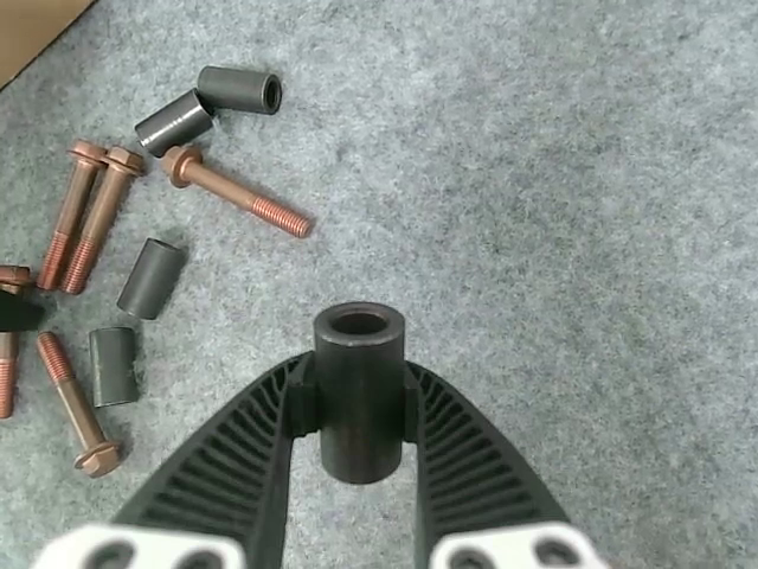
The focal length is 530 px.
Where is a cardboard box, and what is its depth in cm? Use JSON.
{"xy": [30, 23], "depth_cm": 26.4}
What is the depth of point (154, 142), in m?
0.25
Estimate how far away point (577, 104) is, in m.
0.22
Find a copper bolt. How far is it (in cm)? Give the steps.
Position in the image: (182, 162)
Edges: (162, 157), (301, 215)
Size in the image = sqrt((301 - 162)^2 + (215 - 157)^2) = 151 px
Actual size ≈ 7.0 cm
Distance from the camera = focal length * actual size / size in the image = 530 * 7.0 / 151 = 24.6 cm
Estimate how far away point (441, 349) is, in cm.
22.3
